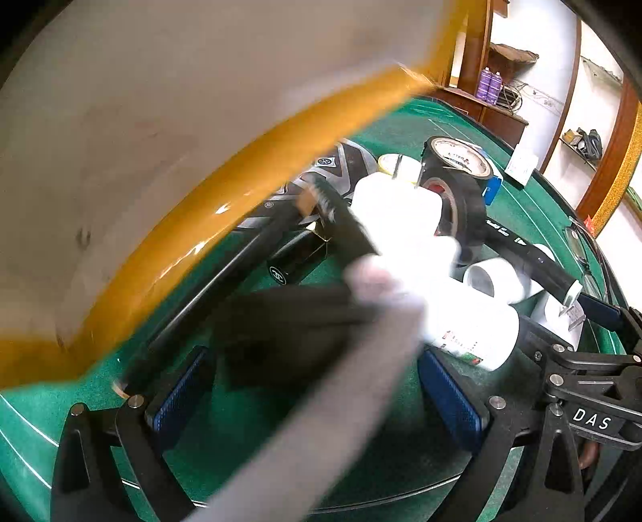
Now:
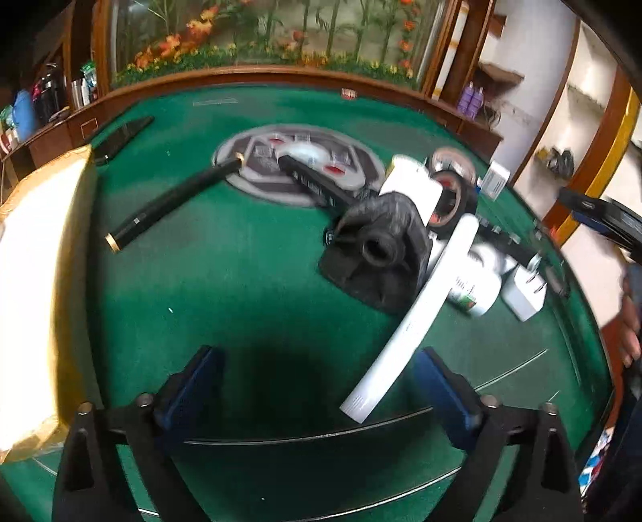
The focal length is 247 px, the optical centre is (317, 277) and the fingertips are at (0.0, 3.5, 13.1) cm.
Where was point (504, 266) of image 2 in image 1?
[530, 289]
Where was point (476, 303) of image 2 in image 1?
[482, 360]
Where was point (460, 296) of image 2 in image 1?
[458, 354]
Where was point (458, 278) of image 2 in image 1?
[450, 334]
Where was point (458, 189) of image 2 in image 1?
[452, 197]
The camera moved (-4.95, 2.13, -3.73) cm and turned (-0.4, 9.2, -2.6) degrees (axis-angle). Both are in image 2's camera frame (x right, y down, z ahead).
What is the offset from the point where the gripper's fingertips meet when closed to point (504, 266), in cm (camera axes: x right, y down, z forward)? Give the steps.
Same point in image 1: (530, 289)
Lens distortion: too large to triangulate
Estimated depth ≈ 16.0 cm
Right of the camera ≈ 15.4 cm
Down from the camera ≈ -0.9 cm
From the fingertips = (right, down, depth) - fingertips = (15.4, -0.9, 16.0) - (0.0, 3.5, 13.1) = (15.4, -4.4, 2.9) cm
Would the fingertips close on that exact spot? no
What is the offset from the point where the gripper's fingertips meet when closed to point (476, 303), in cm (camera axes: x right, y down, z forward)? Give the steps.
Same point in image 1: (482, 360)
Lens distortion: too large to triangulate
Estimated depth ≈ 13.7 cm
Right of the camera ≈ 10.4 cm
Down from the camera ≈ 1.7 cm
From the fingertips = (right, down, depth) - fingertips = (10.4, 1.7, 13.7) - (0.0, 3.5, 13.1) = (10.4, -1.8, 0.6) cm
Would the fingertips close on that exact spot? no
